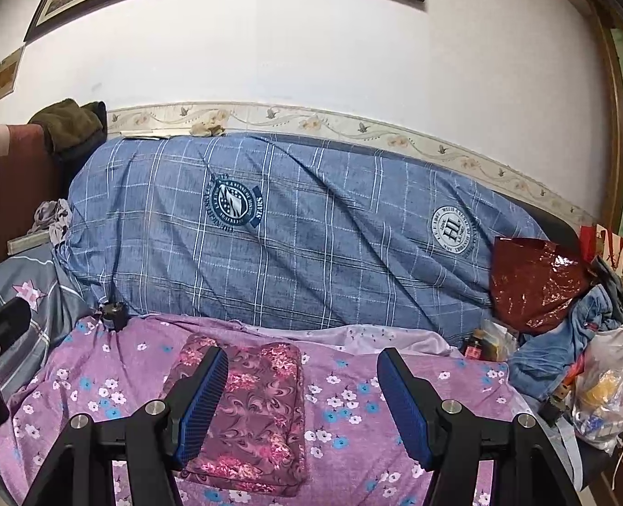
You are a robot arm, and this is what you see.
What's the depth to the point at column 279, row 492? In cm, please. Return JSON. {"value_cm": 25.2}
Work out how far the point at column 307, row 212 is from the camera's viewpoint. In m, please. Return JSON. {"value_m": 0.638}
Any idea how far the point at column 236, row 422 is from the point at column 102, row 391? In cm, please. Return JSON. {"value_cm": 25.2}
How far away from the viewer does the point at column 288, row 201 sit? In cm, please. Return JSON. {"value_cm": 63.6}
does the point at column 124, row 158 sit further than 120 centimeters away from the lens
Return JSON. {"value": false}
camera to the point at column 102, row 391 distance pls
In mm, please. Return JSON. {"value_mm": 335}
